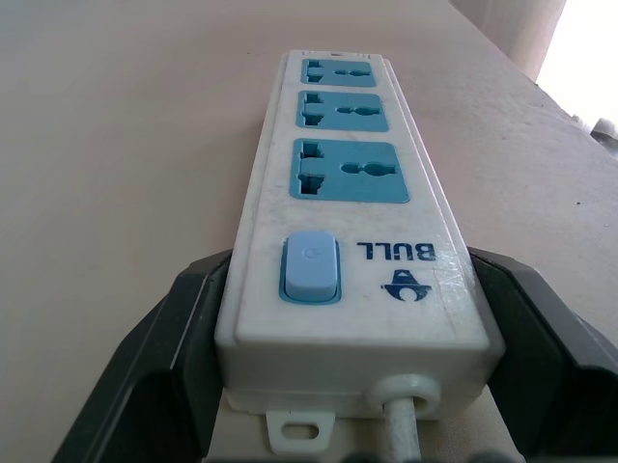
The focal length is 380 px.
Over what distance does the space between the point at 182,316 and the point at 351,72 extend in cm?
14.8

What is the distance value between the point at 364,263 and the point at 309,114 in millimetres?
77

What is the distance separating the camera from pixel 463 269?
0.278 feet

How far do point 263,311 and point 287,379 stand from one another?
0.053 ft

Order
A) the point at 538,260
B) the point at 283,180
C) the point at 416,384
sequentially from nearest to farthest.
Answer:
the point at 416,384 → the point at 283,180 → the point at 538,260

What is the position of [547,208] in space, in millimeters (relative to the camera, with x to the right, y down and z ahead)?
(101, -10, 160)

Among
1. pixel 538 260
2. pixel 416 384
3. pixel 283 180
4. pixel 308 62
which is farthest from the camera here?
pixel 308 62

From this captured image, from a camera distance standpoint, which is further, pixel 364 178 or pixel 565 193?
pixel 565 193

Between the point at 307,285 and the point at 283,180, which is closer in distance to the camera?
the point at 307,285

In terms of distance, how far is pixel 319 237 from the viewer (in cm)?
8.7

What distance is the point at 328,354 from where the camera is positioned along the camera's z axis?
7.2cm

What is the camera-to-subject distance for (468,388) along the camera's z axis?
8.0 centimetres

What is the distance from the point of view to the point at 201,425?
0.068 meters

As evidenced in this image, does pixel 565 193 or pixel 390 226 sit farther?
pixel 565 193

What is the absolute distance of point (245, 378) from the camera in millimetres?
78

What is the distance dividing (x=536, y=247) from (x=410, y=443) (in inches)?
3.95

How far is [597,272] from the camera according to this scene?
0.438 feet

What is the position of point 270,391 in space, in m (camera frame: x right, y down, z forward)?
(-0.008, 0.034, 0.081)

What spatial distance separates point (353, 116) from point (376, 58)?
0.230 feet

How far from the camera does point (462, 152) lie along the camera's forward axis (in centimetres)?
19.2

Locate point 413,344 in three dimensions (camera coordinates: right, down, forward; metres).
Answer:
(0.019, 0.021, 0.071)

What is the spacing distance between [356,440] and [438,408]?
21mm

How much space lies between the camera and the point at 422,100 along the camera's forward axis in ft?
0.774
